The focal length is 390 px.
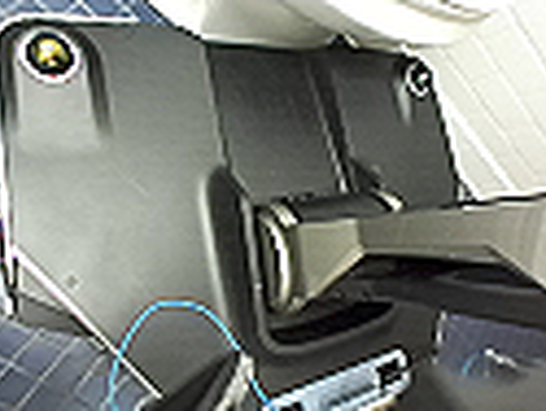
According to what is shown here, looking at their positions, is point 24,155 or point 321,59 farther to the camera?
point 321,59

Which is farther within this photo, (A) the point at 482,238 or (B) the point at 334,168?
(B) the point at 334,168

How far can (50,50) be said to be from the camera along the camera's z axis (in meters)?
0.420

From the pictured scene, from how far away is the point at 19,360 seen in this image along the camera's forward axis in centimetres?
61.8

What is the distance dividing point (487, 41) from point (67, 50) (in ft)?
2.944

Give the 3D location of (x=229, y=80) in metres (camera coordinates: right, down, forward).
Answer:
(-0.059, -0.172, 0.549)

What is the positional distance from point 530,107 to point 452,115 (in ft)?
0.601

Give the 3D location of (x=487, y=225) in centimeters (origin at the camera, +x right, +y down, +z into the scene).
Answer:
(12.7, 1.2, 22.5)

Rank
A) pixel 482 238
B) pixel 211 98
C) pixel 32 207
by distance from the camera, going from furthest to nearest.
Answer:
pixel 211 98 → pixel 32 207 → pixel 482 238

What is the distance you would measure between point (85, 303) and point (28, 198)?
113 mm

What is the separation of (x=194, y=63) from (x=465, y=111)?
0.818m

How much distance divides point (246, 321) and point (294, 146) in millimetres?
254

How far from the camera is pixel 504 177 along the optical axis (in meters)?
1.080

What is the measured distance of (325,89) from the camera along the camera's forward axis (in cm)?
58.6

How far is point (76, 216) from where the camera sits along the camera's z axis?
15.62 inches

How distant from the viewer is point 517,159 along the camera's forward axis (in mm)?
1034

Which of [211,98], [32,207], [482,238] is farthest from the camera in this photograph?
[211,98]

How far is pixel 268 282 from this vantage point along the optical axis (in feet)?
1.363

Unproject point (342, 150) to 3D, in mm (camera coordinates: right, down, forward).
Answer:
(103, -80, 569)

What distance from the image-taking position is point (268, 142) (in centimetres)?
54.4

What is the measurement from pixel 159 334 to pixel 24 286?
0.133m

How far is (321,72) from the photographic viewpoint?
1.931ft

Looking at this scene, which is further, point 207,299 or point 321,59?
point 321,59
